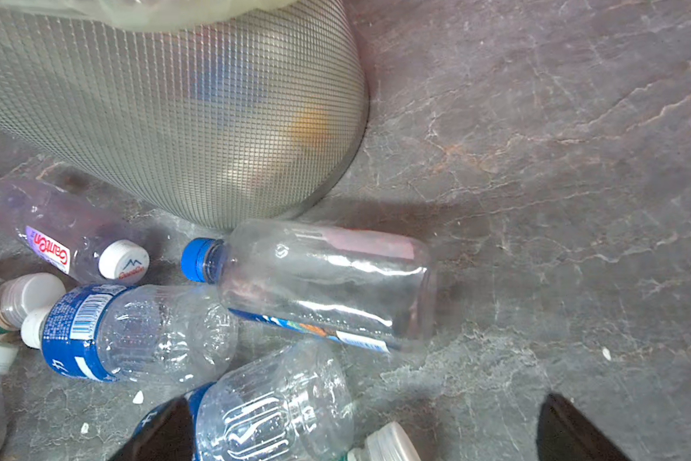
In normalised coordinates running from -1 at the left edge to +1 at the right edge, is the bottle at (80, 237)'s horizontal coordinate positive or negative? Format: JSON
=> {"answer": "negative"}
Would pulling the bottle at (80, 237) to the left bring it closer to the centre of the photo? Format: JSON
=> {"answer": "no"}
